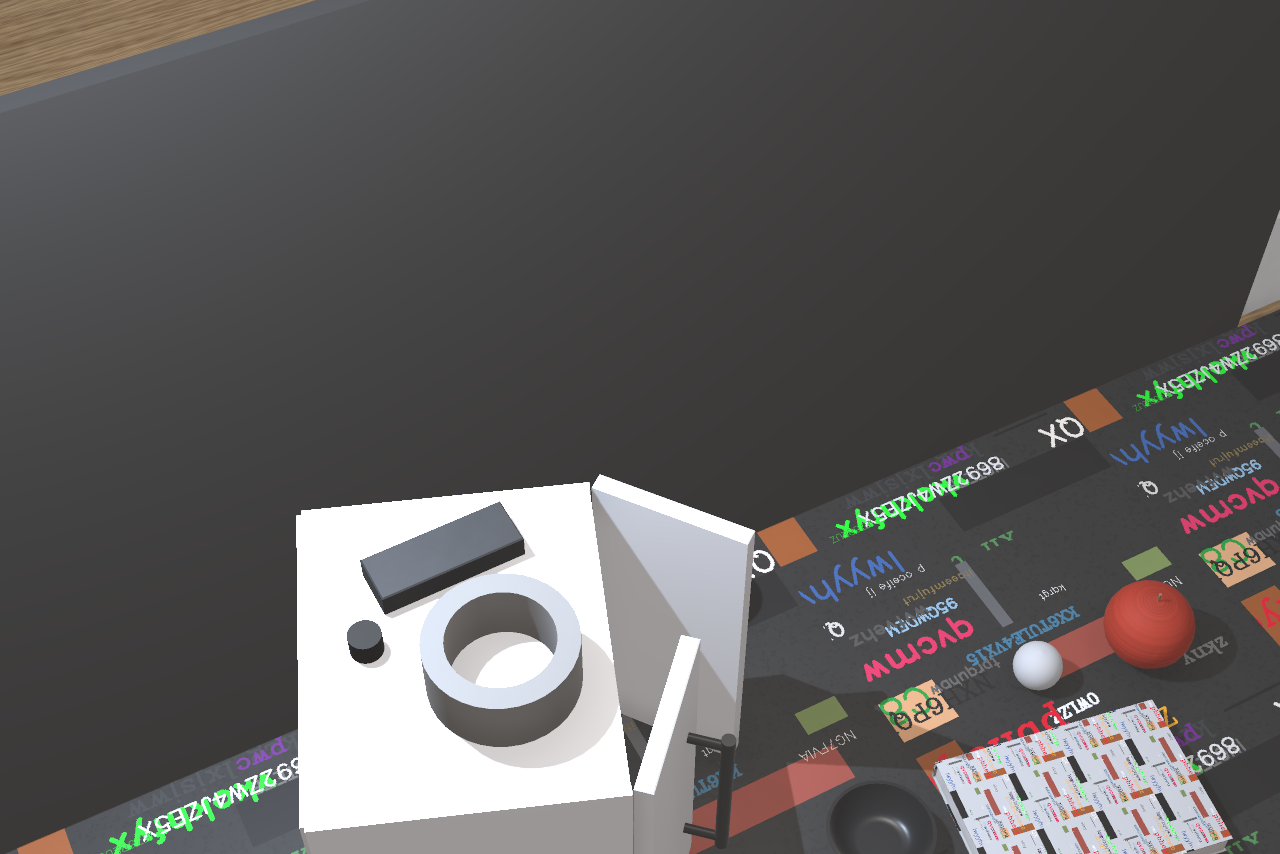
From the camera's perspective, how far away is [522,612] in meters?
1.265

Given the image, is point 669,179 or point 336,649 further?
point 669,179

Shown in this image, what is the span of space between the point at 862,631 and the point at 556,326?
1.553 feet

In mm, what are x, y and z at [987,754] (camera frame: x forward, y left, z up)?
(1550, -292, -275)

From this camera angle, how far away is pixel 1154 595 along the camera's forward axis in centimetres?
159.5

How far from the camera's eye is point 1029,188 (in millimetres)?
2131

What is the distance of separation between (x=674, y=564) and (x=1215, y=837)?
0.509 meters

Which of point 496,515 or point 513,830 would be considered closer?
point 513,830

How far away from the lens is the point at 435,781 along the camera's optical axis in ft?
3.972

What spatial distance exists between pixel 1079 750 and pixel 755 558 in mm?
341

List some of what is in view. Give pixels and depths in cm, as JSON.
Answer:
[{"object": "cap", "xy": [365, 641], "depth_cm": 125.9}, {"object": "block", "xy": [442, 557], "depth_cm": 130.3}]

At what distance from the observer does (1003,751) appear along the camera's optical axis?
5.091 feet

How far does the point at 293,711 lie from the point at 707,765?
75.3 centimetres

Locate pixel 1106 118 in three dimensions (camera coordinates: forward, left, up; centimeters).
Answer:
(210.7, -53.3, 35.3)

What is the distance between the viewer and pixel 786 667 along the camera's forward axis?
163.1cm

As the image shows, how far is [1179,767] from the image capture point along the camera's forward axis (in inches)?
60.70

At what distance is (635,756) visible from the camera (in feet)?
5.163
